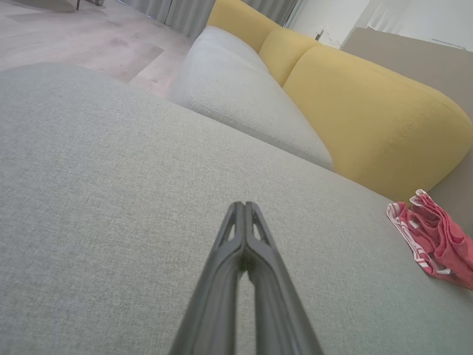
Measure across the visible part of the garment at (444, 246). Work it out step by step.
Physical size ≈ 9.4 cm
Endpoints: (422, 267), (462, 230)
Apparent size = √((462 - 422)² + (267 - 230)²) = 54 px
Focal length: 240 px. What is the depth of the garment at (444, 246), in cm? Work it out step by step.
Distance = focal length × physical size / apparent size = 240 × 9.4 / 54 = 41.8 cm
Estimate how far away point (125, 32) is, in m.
2.02
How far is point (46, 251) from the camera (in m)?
0.17
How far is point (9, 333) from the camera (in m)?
0.13
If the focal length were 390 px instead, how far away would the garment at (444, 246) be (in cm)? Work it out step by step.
Distance = focal length × physical size / apparent size = 390 × 9.4 / 54 = 67.9 cm
